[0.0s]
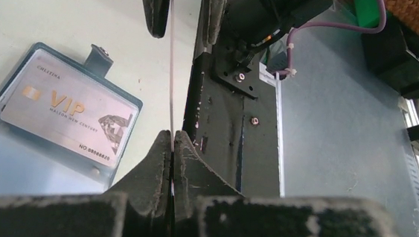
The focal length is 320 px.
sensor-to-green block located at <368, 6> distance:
72.3 cm
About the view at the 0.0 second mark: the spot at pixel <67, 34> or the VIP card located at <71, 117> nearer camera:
the VIP card located at <71, 117>
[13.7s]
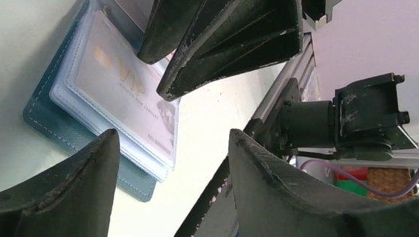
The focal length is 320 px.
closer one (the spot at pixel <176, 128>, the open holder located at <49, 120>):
the open holder located at <49, 120>
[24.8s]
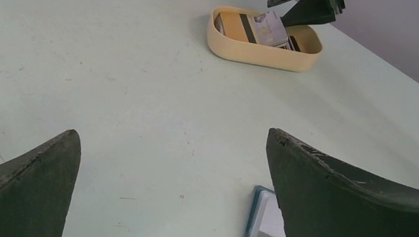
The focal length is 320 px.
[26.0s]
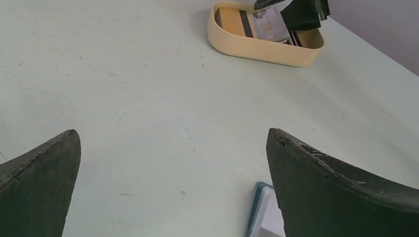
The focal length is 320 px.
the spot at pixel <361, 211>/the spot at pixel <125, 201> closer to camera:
the spot at pixel <361, 211>
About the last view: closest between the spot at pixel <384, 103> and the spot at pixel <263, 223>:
the spot at pixel <263, 223>
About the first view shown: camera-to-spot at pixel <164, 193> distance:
7.7 cm
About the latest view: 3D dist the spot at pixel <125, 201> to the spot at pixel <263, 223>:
13.7 cm
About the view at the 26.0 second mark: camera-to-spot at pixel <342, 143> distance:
45.3 cm
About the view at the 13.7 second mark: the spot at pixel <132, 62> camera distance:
18.4 cm
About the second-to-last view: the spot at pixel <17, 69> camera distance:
39.0 cm
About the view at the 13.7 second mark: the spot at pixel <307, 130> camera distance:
42.4 cm
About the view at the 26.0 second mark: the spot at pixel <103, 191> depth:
31.5 cm
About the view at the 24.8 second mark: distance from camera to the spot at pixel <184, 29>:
54.7 cm
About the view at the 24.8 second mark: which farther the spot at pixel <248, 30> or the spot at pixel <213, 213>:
the spot at pixel <248, 30>
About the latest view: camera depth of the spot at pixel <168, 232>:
30.9 cm
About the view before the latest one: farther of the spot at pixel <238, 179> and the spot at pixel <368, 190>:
the spot at pixel <238, 179>
